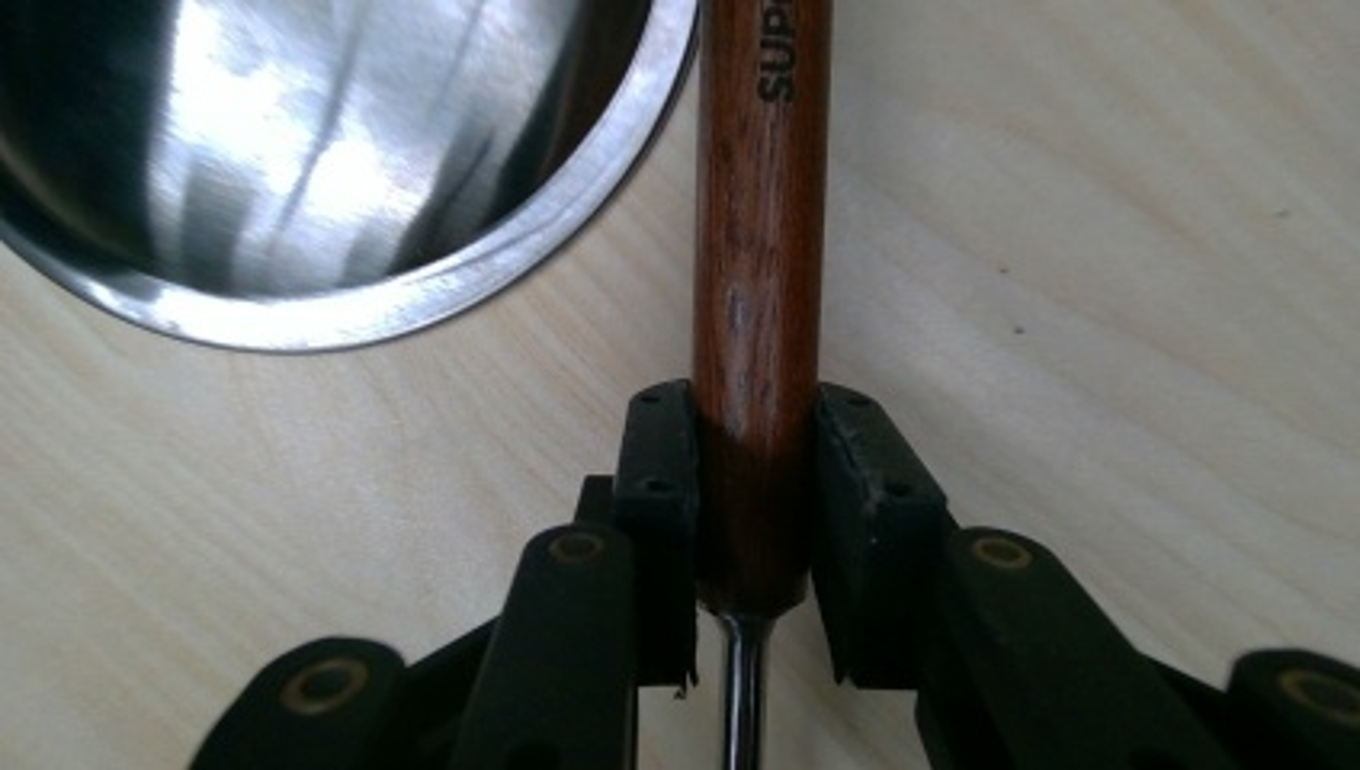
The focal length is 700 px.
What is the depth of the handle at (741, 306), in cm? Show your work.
Real size ≈ 1.5 cm
Edge pixels: (697, 305), (816, 308)
Size in pixels = √((816 − 697)² + (308 − 305)²) = 119 px
Distance from the camera = focal length × real size / size in pixels = 700 × 1.5 / 119 = 8.8 cm
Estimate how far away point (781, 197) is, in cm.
8.2
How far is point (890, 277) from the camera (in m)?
0.123
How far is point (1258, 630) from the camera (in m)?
0.120
